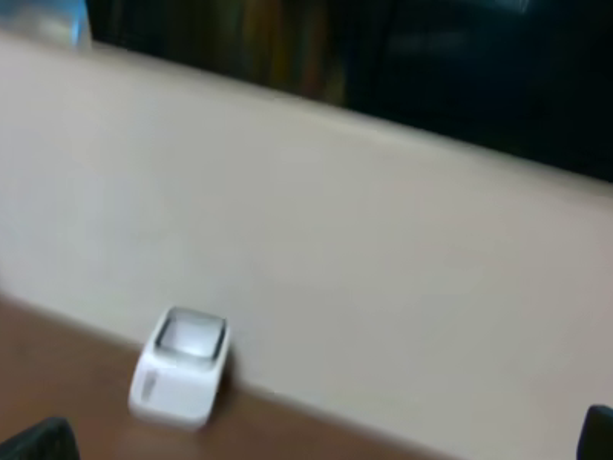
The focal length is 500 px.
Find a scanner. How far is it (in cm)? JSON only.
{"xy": [184, 365], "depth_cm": 53.4}
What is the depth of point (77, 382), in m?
0.562
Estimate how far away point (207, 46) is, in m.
0.641
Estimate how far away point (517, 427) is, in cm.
61.0
